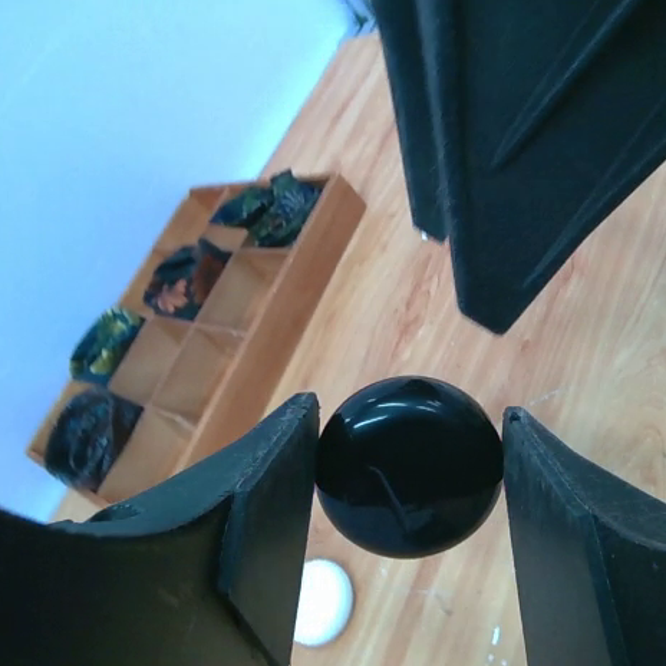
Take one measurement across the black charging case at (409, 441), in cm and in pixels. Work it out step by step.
Actual size ≈ 4.6 cm
Opposite edges: (409, 376), (409, 559)
Size in pixels = 559 - 376 = 183 px
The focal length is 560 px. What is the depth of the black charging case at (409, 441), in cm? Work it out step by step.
Distance from the camera = focal length · actual size / size in pixels = 560 · 4.6 / 183 = 14.1 cm
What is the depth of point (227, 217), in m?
0.505
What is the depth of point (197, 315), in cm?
52.5
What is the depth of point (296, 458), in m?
0.112
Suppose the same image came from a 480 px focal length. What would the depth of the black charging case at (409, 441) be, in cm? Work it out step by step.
Distance from the camera = focal length · actual size / size in pixels = 480 · 4.6 / 183 = 12.1 cm
